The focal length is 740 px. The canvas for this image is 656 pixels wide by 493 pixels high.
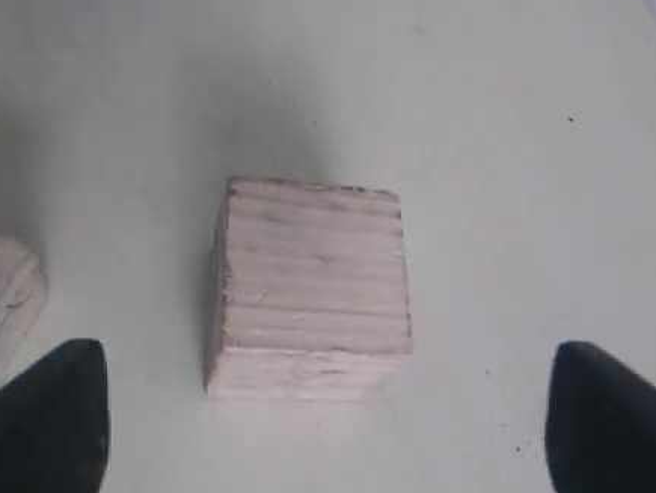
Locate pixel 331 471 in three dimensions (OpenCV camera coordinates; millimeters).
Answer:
(1, 65, 224)

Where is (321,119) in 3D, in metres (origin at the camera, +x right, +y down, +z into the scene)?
(-0.002, -0.047, 0.275)

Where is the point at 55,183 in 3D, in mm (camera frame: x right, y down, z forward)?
(-90, -21, 244)

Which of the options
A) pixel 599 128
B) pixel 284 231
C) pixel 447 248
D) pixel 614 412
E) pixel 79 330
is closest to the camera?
pixel 614 412

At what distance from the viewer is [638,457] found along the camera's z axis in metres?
0.09

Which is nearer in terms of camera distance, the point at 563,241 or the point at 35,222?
the point at 35,222

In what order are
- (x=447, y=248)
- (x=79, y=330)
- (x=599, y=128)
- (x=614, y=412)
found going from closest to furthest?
(x=614, y=412), (x=79, y=330), (x=447, y=248), (x=599, y=128)

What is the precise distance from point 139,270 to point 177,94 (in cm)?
7.0

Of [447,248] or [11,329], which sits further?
[447,248]

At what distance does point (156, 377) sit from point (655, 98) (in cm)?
23.2

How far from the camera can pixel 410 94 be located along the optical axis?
289mm

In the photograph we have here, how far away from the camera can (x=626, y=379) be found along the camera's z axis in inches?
4.10

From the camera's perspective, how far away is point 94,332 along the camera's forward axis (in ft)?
0.74

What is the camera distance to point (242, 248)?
0.19 meters

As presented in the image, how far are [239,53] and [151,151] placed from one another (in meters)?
0.06

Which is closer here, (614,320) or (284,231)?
(284,231)

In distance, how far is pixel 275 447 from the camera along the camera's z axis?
22.3cm

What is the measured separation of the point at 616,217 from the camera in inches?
11.16

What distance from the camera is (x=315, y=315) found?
0.623ft

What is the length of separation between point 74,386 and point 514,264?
0.19 meters

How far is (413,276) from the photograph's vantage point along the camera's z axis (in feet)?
0.84

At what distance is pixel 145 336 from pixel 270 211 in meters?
0.06

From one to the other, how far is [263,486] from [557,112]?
184 millimetres
